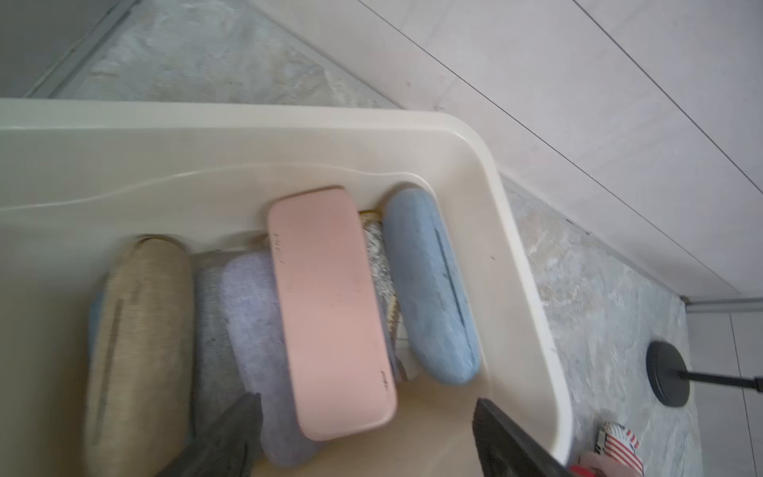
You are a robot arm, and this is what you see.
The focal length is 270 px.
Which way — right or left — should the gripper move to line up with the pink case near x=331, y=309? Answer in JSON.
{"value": "left"}

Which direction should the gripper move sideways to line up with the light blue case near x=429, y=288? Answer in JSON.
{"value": "right"}

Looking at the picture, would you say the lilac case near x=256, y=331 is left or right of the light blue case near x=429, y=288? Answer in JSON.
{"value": "left"}

